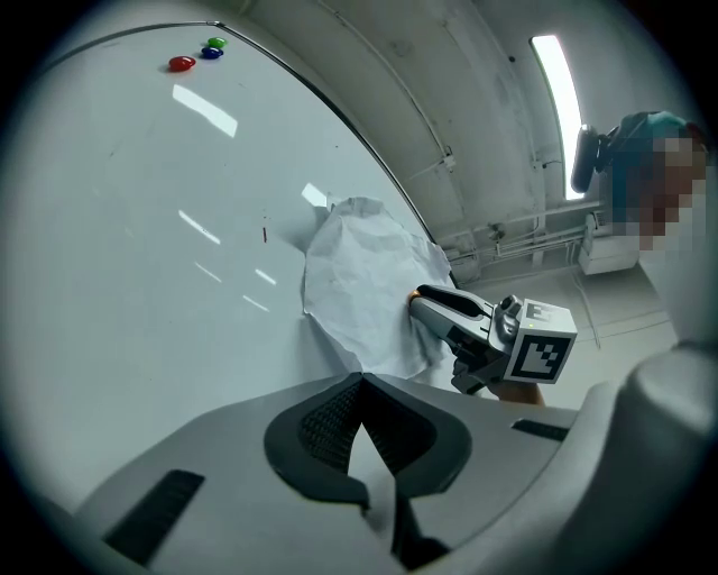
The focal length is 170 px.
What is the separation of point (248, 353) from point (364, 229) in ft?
0.508

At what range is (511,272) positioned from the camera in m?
1.863

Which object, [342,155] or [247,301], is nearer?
[247,301]

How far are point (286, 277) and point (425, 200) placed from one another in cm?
185.4

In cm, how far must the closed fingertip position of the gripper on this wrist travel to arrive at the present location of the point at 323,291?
6.6

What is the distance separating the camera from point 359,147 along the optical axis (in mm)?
217

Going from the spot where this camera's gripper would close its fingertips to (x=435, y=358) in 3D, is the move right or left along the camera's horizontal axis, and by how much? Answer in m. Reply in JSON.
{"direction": "right", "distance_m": 0.118}

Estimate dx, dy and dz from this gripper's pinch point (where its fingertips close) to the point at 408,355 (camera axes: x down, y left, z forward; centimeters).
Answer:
(3.0, -5.6, 9.1)

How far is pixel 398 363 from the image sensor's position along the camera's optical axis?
0.605 feet

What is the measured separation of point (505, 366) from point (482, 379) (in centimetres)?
3.2

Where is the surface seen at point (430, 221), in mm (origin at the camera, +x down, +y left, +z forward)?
(-762, -815, 1755)

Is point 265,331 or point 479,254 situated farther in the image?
point 479,254

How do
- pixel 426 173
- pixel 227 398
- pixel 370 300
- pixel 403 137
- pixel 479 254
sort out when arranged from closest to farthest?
pixel 227 398 < pixel 370 300 < pixel 403 137 < pixel 426 173 < pixel 479 254

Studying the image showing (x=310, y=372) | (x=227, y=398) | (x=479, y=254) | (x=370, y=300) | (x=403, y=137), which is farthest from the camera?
(x=479, y=254)

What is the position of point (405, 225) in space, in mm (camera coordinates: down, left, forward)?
(-107, -80, 268)

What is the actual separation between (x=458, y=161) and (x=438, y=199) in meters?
0.423

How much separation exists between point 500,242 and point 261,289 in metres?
2.377

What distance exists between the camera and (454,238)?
5.734 feet

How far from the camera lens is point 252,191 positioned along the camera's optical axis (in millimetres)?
101

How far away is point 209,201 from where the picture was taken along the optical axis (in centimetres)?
7.9

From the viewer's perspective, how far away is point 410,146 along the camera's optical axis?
3.800 ft

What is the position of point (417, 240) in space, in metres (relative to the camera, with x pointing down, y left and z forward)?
(-0.082, -0.102, 0.273)

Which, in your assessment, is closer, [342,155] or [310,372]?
[310,372]

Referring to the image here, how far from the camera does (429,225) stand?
1794 millimetres

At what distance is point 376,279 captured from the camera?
0.180 metres

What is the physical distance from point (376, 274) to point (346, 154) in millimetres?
167

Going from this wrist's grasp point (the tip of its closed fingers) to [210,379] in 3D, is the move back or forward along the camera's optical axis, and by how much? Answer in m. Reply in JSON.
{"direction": "back", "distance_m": 0.042}
